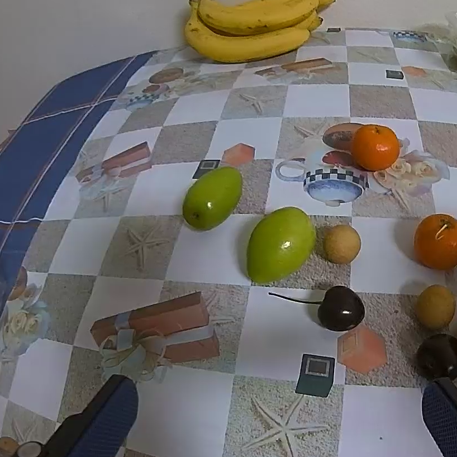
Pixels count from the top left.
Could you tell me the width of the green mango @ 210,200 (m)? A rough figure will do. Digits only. 0.04
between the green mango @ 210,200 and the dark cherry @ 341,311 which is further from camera green mango
